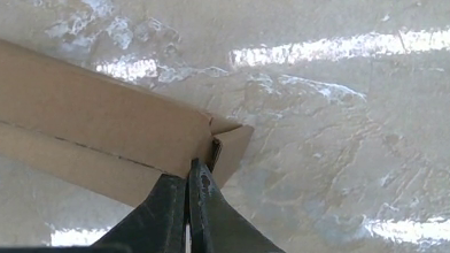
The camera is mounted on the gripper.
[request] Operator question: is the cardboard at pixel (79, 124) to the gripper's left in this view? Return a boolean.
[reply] true
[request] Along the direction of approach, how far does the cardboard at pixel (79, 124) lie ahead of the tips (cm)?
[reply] 1.4 centimetres
